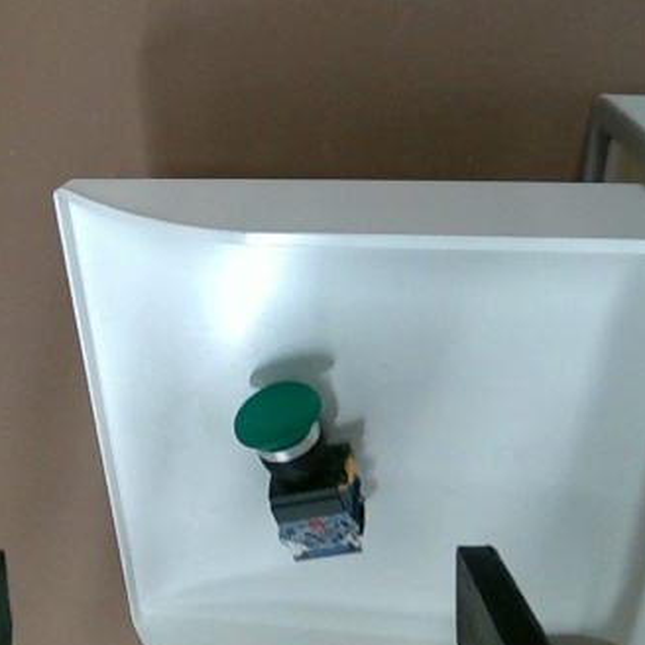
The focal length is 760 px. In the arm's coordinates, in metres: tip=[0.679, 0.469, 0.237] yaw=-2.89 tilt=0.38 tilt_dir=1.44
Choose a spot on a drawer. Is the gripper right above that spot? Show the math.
Drawer: at (476, 301)
Going straight down, the gripper lands at: (310, 250)
Gap right in the image: about 0.068 m
Gap up in the image: about -0.018 m
Image right, in the arm's axes = (cos(yaw), sin(yaw)) = (cos(-2.89), sin(-2.89)) = (-0.969, -0.249)
Image up, in the arm's axes = (-sin(yaw), cos(yaw)) = (0.249, -0.969)
Move = gap right * image right + gap up * image up = 0.068 * (-0.969, -0.249) + (-0.018) * (0.249, -0.969) = (-0.070, 0.001) m
Target = tip + move = (0.679, 0.469) + (-0.070, 0.001) = (0.609, 0.470) m
Length of the move = sqrt((-0.070)^2 + 0.001^2) = 0.070 m
Lined up (within 0.02 m)? 0.070 >= 0.02, so no
